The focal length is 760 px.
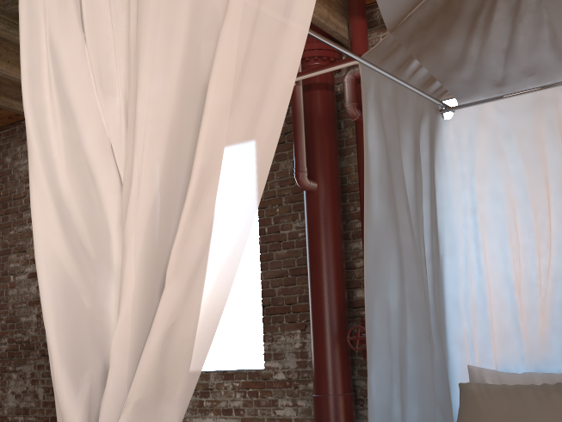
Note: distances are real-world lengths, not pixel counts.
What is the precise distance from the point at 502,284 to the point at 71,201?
2.25 meters

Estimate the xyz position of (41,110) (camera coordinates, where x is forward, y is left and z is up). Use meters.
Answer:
(1.55, 0.48, 0.20)

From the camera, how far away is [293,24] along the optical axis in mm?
1299

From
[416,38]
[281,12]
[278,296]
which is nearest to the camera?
[281,12]

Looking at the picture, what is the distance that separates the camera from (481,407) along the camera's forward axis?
117 inches

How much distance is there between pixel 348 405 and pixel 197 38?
3.83 metres

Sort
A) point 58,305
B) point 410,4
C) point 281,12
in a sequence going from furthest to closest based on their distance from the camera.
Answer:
point 410,4 → point 58,305 → point 281,12

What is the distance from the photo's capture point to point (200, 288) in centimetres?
135

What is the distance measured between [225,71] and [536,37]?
2.13 meters

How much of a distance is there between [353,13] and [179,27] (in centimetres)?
392

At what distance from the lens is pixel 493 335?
326 centimetres

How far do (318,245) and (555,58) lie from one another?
226cm

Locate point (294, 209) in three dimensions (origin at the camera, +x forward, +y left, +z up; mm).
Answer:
(5534, -103, 8)

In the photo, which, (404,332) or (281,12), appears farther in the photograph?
(404,332)

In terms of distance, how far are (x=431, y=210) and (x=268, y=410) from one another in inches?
105

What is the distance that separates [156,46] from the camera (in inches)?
54.5

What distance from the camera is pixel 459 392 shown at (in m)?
3.37

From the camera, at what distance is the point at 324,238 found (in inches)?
197

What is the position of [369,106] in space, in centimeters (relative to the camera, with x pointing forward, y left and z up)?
(294, -34, 40)

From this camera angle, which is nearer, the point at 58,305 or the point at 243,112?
the point at 243,112

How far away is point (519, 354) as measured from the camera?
3.15 m

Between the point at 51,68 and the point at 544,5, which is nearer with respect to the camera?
the point at 51,68

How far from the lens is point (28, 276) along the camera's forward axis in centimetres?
729
